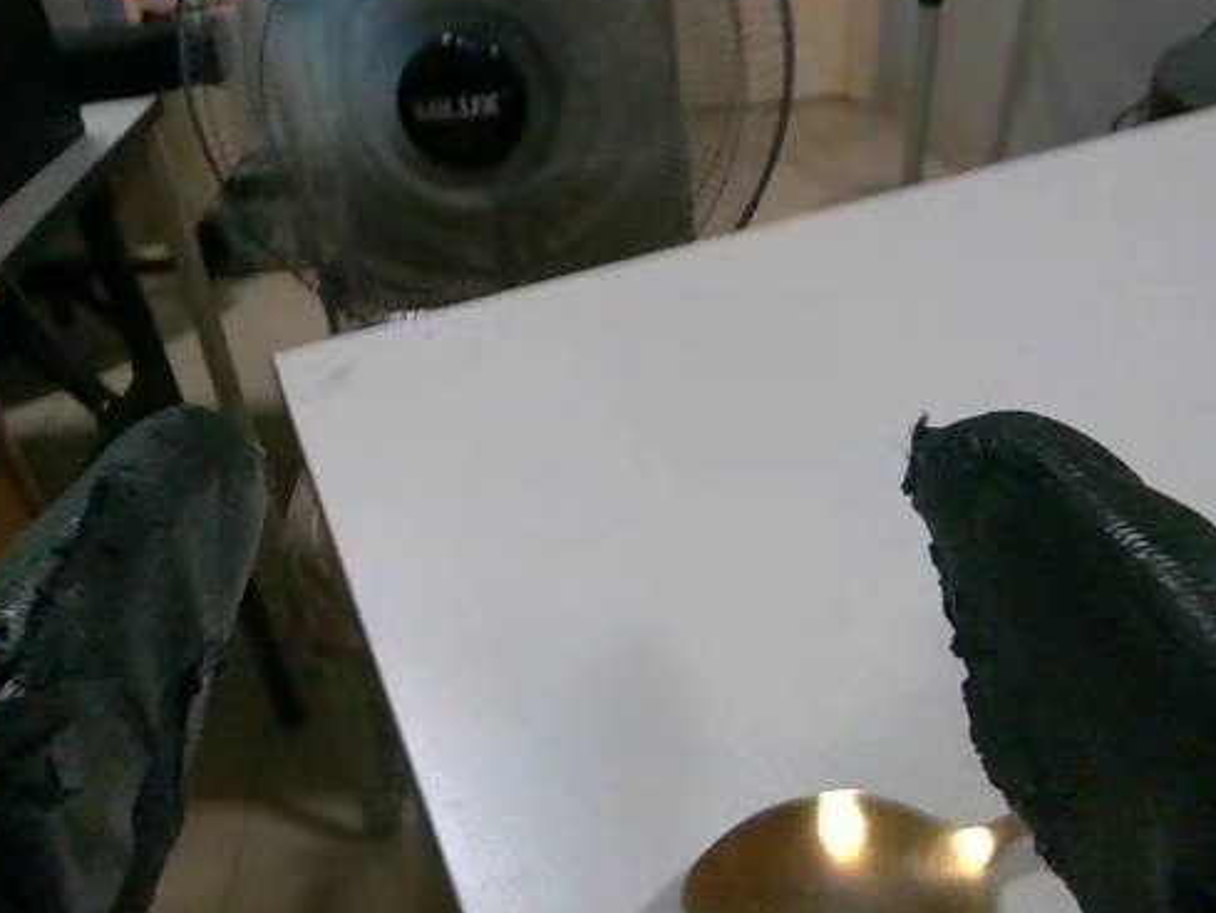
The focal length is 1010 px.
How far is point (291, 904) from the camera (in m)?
0.920
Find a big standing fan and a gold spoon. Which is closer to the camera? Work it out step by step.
Big standing fan: pixel (482, 48), depth ≈ 70.1 cm
Gold spoon: pixel (844, 877), depth ≈ 19.3 cm
Comparison: 19.3 < 70.1
Closer: gold spoon
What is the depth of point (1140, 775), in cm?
6.9
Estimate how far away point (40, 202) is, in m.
0.640
